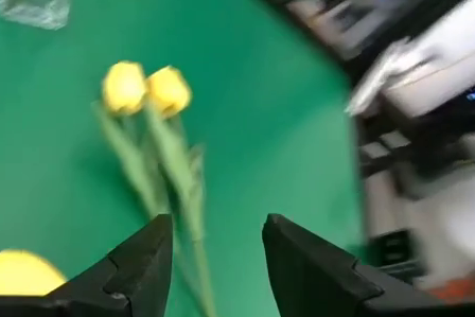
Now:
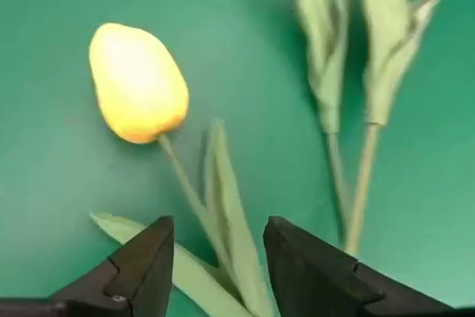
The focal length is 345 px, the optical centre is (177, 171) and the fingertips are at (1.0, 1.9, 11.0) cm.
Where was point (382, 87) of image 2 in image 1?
[193, 211]
